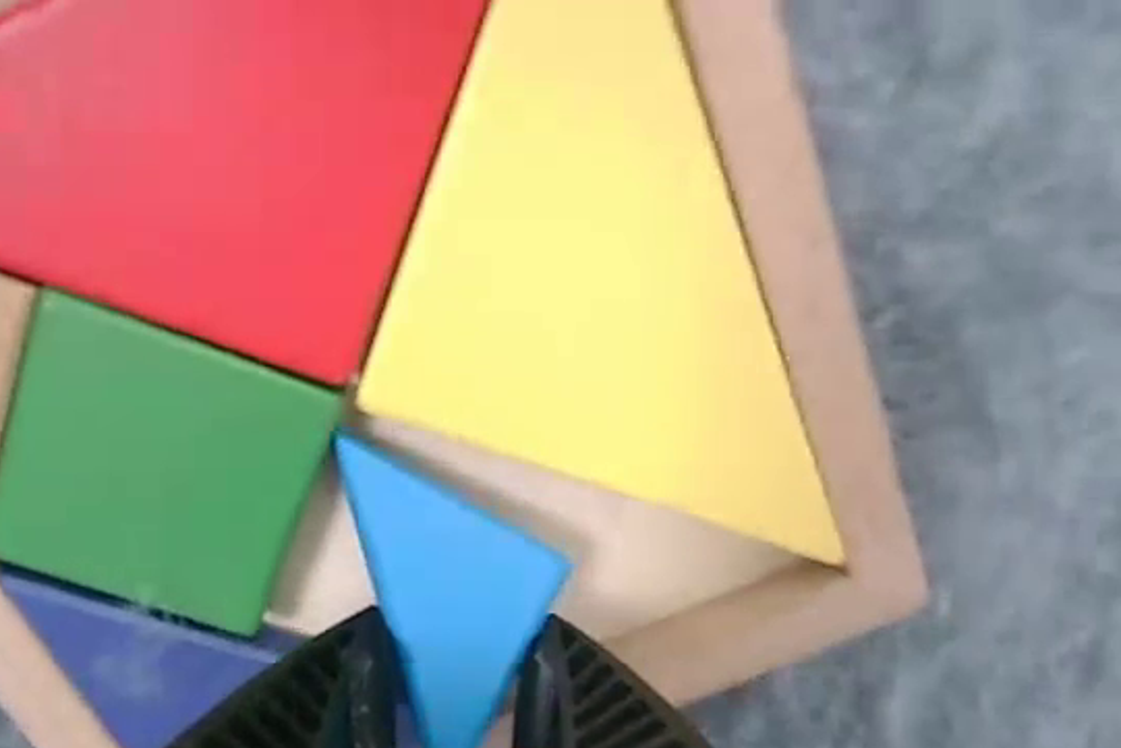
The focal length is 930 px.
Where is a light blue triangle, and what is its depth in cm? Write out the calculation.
Pixel: (448, 562)
Endpoints: (385, 619), (568, 566)
Size in pixels = √((568 - 385)² + (619 - 566)²) = 191 px
Physical size ≈ 2.5 cm
Distance from the camera = focal length · physical size / size in pixels = 930 · 2.5 / 191 = 12.2 cm
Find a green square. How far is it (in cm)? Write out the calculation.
Pixel: (158, 467)
Endpoints: (7, 422), (301, 511)
Size in pixels = √((301 - 7)² + (511 - 422)²) = 307 px
Physical size ≈ 3.6 cm
Distance from the camera = focal length · physical size / size in pixels = 930 · 3.6 / 307 = 10.9 cm
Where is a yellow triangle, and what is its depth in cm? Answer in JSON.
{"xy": [604, 291], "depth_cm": 11.4}
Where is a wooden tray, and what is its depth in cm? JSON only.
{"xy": [815, 311], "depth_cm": 11.8}
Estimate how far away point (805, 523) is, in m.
0.129
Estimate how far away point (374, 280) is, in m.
0.110
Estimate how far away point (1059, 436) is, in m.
0.134
